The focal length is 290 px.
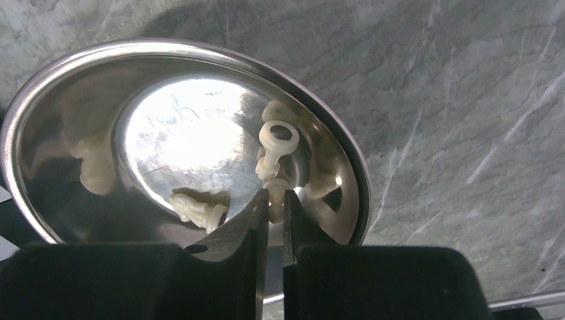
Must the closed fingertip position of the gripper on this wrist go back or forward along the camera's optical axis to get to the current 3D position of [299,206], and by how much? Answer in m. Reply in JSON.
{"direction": "back", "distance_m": 0.035}

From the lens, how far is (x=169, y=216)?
16.4cm

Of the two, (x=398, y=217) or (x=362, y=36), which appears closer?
(x=362, y=36)

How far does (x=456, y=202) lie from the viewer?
0.166m

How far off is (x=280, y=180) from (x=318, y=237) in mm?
67

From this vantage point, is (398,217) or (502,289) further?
(502,289)

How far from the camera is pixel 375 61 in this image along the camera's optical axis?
12.0 cm

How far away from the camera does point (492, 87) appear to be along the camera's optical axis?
0.126 m

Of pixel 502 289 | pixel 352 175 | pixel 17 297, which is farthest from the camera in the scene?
pixel 502 289

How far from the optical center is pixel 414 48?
0.116 metres

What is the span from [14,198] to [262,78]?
10.9 cm

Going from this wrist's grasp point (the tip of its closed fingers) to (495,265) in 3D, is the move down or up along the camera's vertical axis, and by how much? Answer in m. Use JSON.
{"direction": "down", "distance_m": 0.057}

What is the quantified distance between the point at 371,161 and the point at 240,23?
0.090 metres

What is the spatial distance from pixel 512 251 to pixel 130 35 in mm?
253

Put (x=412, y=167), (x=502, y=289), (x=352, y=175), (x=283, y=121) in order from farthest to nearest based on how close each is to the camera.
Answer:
(x=502, y=289) > (x=412, y=167) > (x=283, y=121) > (x=352, y=175)

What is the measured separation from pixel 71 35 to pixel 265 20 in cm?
7.8

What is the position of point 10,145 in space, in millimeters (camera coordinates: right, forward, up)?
(-93, 96, 4)

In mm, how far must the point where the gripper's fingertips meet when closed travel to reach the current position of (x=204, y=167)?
39

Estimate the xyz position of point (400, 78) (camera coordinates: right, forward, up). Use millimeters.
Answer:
(49, 124, 34)

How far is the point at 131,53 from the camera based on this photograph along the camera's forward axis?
0.079 metres

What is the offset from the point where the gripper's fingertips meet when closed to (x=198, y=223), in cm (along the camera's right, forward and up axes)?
(-4.3, 1.0, -1.7)

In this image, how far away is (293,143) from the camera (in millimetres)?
127

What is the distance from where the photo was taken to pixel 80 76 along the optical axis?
3.44 inches

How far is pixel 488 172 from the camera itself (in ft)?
0.503

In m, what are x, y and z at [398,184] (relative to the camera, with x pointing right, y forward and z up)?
(0.061, 0.158, -0.014)

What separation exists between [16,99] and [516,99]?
0.190m

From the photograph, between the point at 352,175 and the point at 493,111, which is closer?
the point at 352,175
